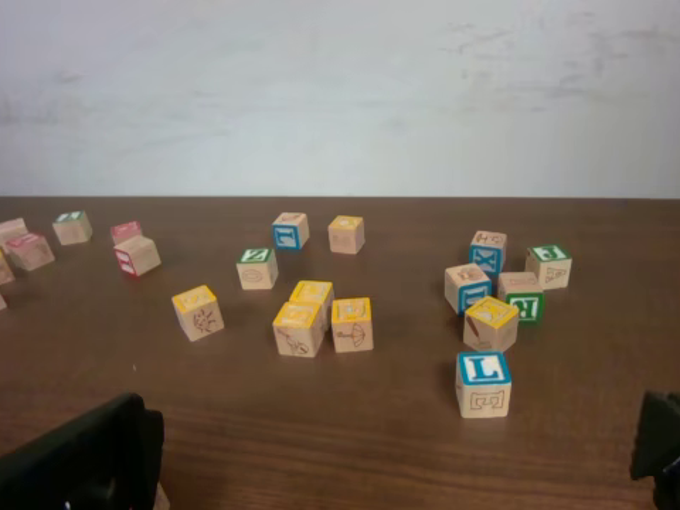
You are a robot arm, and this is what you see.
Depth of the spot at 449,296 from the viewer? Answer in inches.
The spot at 449,296 sits about 15.8 inches away.
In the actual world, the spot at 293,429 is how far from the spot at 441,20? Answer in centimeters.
Close to 46.3 centimeters.
